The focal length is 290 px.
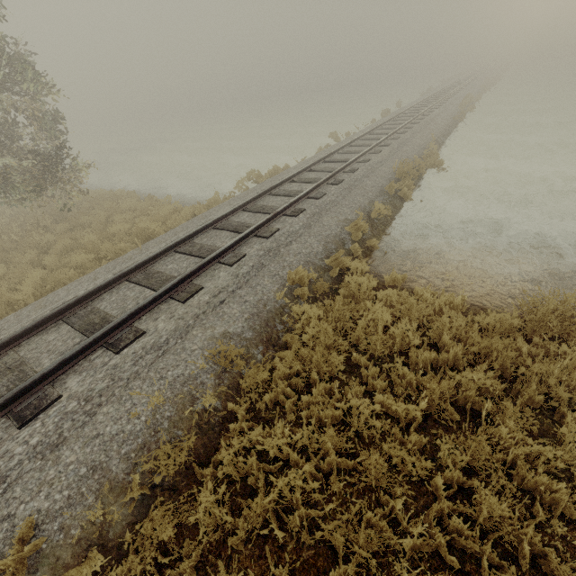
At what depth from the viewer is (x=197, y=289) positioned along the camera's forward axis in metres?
5.80

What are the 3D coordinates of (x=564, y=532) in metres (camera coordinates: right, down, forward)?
(2.73, 2.41, 2.84)

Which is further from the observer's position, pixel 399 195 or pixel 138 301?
pixel 399 195

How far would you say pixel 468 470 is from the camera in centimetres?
336

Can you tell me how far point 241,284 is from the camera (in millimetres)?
6062

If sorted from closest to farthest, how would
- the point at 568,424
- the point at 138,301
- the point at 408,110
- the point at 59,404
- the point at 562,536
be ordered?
1. the point at 562,536
2. the point at 568,424
3. the point at 59,404
4. the point at 138,301
5. the point at 408,110

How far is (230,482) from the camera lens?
358 centimetres

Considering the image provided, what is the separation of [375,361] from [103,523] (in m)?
4.05

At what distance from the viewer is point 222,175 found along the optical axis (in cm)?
1689

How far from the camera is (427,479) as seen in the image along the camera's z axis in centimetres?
334

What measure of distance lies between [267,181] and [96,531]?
1152 cm

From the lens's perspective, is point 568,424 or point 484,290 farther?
point 484,290

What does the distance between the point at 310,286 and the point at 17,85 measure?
12085mm

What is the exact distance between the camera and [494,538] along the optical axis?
2869 millimetres

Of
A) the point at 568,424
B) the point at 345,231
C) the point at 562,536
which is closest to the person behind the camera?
the point at 562,536

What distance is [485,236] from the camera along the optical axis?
7.67m

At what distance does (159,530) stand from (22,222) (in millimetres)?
14547

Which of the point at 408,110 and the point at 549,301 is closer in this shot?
the point at 549,301

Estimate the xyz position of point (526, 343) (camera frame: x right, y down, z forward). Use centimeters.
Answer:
(382, 89, 461)

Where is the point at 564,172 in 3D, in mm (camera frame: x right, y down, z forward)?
(10750, -4492, 11188)

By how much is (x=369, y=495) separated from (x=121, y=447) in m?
2.99

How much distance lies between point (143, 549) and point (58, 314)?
4548mm
